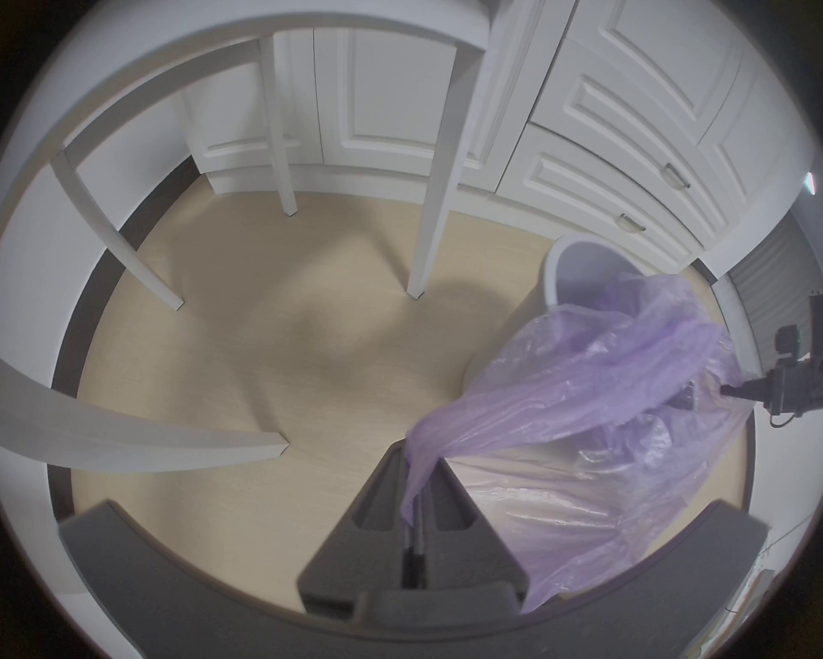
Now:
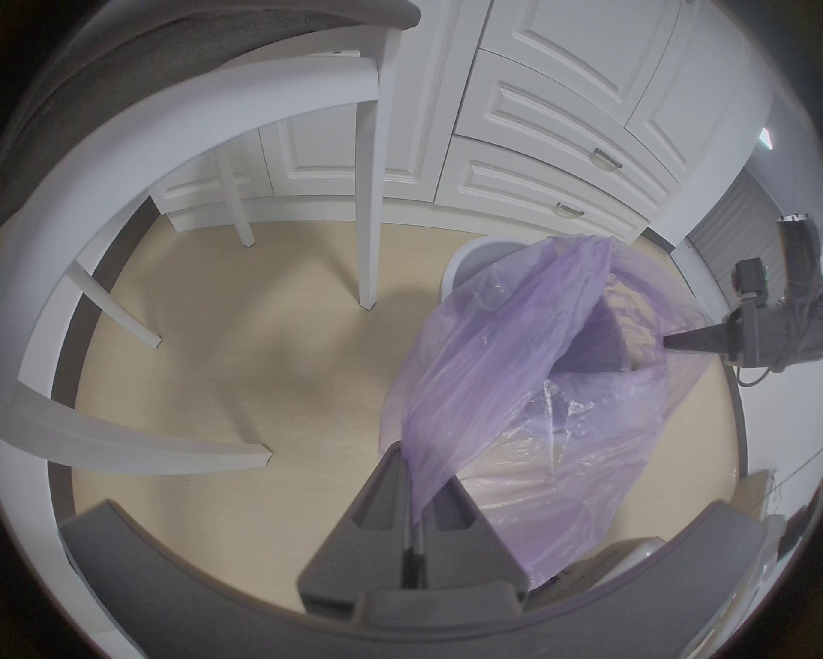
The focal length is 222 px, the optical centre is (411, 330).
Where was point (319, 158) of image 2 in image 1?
[378, 128]
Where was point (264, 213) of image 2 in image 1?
[310, 183]
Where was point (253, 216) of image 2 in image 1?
[299, 184]
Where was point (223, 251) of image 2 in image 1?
[261, 217]
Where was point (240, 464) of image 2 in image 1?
[252, 456]
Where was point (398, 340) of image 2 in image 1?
[444, 337]
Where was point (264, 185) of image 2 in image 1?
[314, 152]
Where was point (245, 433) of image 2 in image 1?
[262, 416]
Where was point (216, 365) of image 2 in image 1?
[239, 337]
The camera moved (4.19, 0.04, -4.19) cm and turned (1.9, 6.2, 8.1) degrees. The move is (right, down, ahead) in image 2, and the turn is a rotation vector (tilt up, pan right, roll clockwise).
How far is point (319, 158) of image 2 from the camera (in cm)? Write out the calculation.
Same point in image 1: (378, 128)
Lens distortion: too large to triangulate
Depth by eye: about 38.4 cm
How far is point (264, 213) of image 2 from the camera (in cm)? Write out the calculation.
Same point in image 1: (310, 183)
Lens distortion: too large to triangulate
Depth by eye: about 48.9 cm
